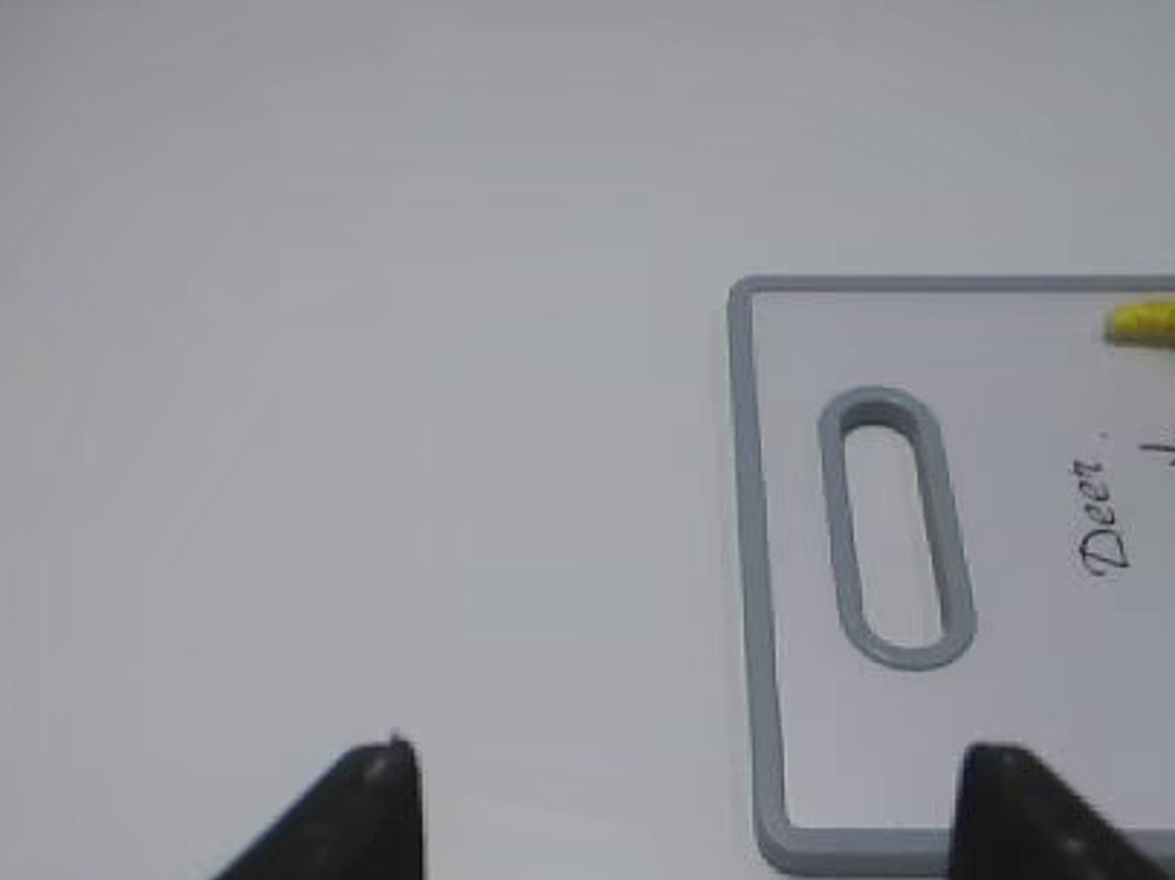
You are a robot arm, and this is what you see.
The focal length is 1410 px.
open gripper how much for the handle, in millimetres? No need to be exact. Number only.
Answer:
40
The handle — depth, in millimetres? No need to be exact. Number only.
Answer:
473
